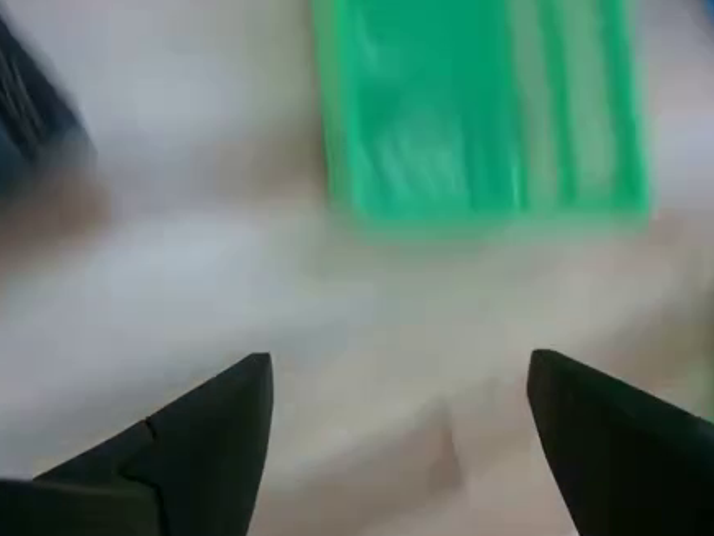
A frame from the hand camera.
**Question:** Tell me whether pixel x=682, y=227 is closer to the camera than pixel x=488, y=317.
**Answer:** no

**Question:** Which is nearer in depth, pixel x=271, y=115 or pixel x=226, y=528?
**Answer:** pixel x=226, y=528

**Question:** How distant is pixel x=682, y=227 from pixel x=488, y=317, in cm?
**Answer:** 13.1 centimeters

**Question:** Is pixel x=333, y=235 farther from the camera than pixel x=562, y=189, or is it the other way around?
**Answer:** pixel x=562, y=189

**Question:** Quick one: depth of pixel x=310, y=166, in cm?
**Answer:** 21.4 centimeters

